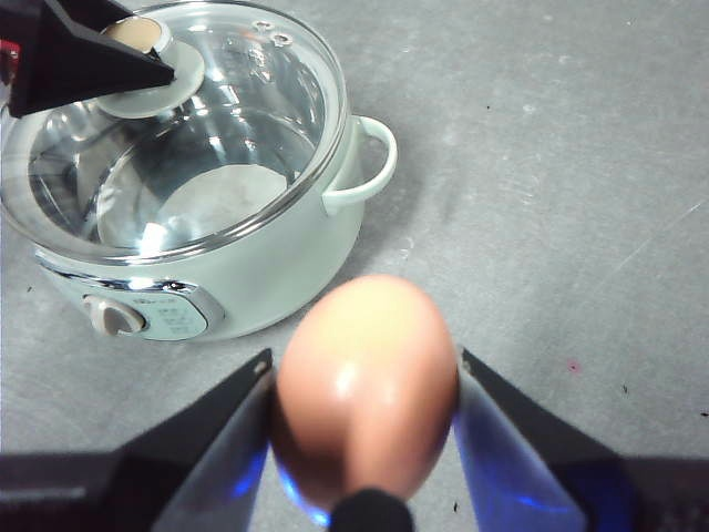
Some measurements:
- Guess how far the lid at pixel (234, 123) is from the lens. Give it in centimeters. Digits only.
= 44.3
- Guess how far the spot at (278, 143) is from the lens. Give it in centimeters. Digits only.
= 44.9
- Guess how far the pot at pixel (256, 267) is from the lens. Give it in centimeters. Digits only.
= 31.5
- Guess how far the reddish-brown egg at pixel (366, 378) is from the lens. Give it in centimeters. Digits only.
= 9.9
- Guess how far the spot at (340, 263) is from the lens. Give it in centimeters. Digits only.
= 39.4
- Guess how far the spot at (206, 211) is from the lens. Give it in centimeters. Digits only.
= 45.1
